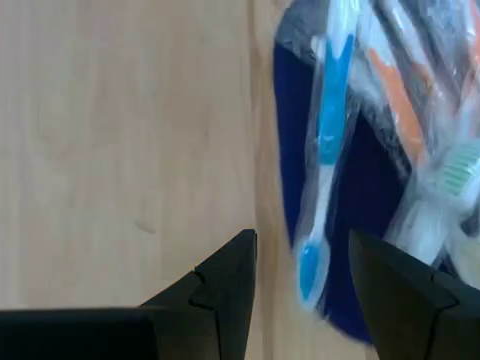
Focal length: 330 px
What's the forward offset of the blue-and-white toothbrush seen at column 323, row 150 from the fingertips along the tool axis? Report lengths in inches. 1.9 in.
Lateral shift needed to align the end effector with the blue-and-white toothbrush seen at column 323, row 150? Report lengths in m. Right: 0.014 m.
